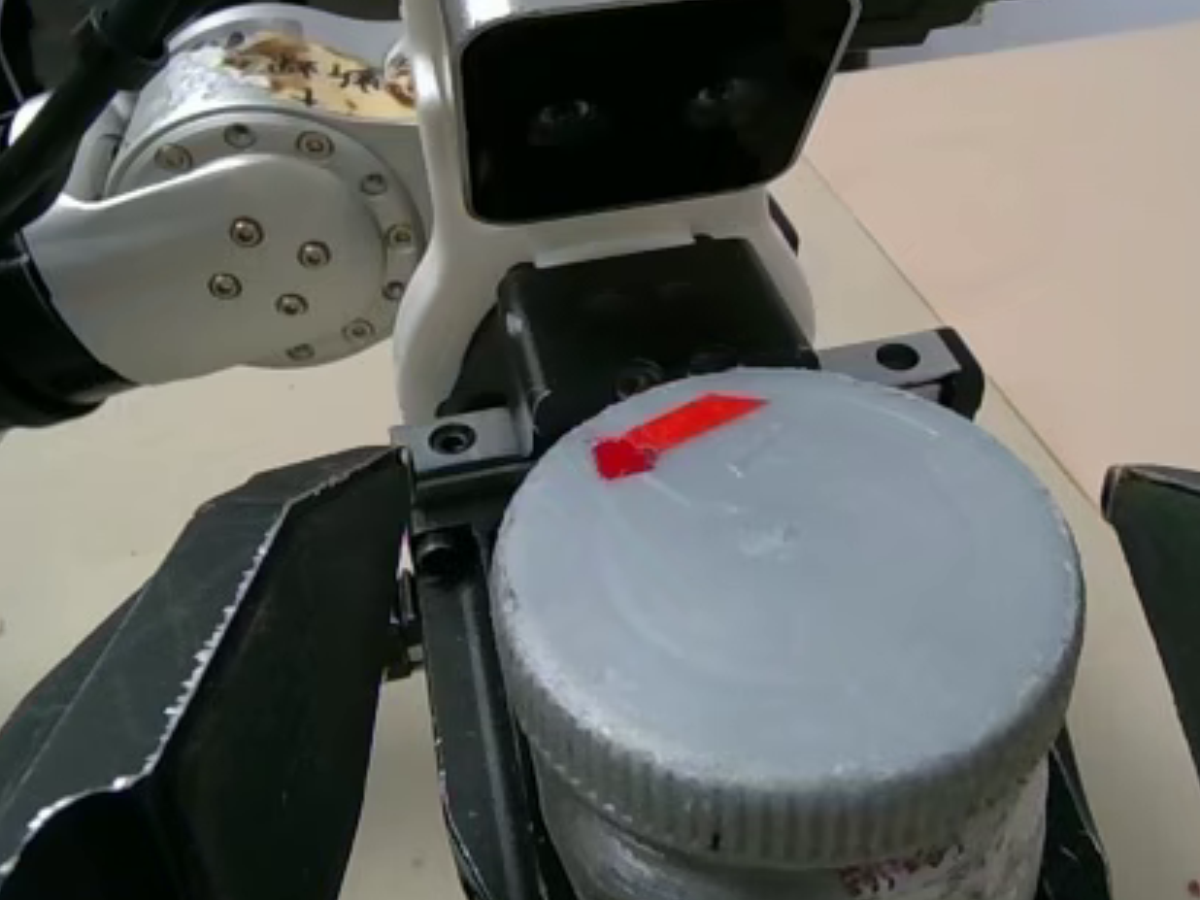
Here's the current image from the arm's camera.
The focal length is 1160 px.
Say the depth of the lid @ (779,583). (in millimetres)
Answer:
About 84 millimetres from the camera.
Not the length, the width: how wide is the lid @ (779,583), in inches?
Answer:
That'd be about 1.6 inches.
